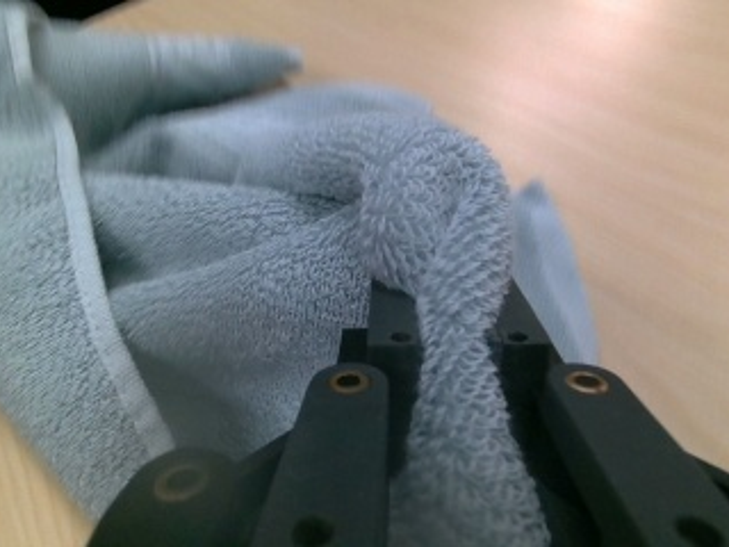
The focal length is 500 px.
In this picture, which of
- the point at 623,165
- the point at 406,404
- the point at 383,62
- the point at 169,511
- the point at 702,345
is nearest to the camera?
the point at 169,511

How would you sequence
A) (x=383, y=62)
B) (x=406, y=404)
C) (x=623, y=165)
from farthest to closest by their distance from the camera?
1. (x=383, y=62)
2. (x=623, y=165)
3. (x=406, y=404)

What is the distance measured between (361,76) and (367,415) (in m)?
0.336

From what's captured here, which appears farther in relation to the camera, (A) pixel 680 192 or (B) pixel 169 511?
(A) pixel 680 192

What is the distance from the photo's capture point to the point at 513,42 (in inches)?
14.05

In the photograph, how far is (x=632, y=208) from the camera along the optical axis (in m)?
0.246

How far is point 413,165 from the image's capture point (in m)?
0.110

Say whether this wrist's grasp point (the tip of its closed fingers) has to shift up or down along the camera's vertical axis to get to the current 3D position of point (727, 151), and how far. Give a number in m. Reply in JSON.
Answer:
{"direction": "up", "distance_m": 0.074}

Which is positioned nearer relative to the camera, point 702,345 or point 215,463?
point 215,463

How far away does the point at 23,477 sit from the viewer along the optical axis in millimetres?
212

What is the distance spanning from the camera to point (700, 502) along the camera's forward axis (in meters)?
0.047

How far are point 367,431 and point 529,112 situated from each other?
0.953ft

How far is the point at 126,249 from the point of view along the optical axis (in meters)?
0.187

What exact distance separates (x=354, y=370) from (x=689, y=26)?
400 millimetres

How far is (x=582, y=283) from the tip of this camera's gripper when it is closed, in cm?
13.9

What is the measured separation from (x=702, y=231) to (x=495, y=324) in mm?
204

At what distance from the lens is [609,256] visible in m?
0.230

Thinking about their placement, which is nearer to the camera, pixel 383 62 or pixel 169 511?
pixel 169 511

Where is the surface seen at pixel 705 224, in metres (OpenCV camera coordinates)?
(0.167, -0.024, 0.232)

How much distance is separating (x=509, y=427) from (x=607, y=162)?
239mm

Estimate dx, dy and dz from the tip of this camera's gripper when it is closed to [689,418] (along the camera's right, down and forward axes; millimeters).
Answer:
(108, 49, 68)

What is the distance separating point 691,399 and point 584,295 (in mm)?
59

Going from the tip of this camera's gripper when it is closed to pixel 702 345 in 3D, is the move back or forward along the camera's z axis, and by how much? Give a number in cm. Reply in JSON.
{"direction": "forward", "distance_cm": 8.4}

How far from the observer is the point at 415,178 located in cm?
10.8

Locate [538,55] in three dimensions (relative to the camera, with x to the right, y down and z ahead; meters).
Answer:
(0.123, -0.154, 0.341)

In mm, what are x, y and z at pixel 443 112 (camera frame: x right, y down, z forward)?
(51, -104, 318)

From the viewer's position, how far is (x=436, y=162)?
4.28 inches
